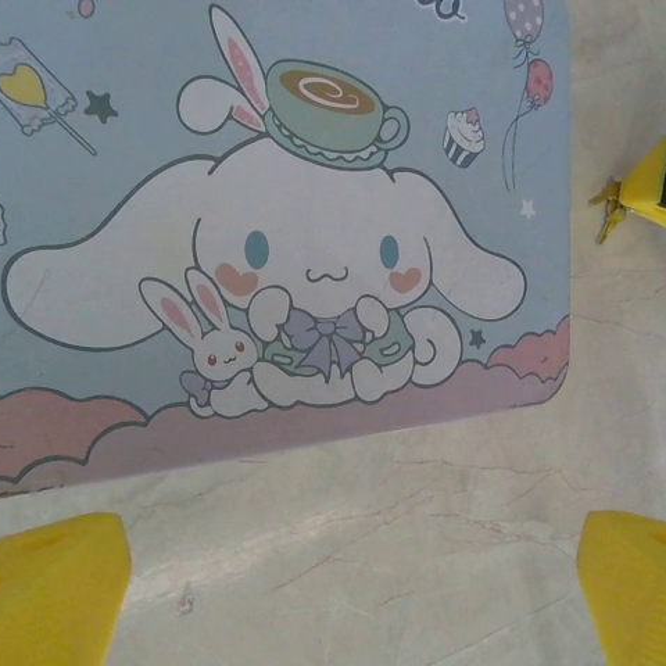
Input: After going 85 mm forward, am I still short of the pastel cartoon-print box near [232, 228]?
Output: nope
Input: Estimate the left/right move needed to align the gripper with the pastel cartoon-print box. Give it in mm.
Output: 26 to the left
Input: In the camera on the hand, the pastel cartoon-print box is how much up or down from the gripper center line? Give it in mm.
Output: 42 up
